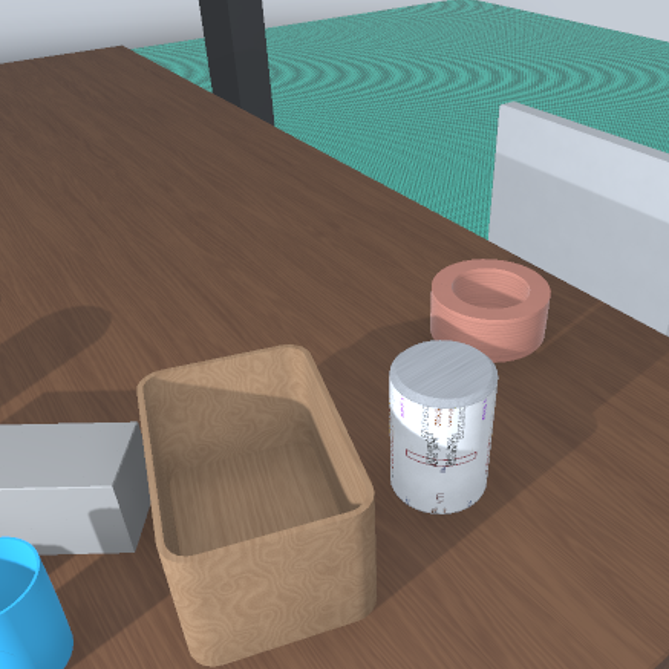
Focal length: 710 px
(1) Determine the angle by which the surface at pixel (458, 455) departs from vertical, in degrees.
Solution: 0
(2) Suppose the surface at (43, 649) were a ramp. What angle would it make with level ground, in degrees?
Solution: 88
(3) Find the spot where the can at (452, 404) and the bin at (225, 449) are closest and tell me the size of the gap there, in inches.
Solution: 1.6
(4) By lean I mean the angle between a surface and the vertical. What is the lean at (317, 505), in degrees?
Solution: 90
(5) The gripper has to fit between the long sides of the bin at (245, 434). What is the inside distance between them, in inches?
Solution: 4.5
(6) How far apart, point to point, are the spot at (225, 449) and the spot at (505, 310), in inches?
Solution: 11.1
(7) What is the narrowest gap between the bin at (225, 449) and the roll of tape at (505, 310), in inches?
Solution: 7.0
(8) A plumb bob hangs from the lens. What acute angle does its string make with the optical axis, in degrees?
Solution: 56
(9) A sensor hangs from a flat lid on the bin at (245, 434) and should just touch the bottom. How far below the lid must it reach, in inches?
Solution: 3.7
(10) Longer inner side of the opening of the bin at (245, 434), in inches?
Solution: 6.6
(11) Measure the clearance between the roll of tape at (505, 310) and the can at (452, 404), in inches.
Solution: 4.9
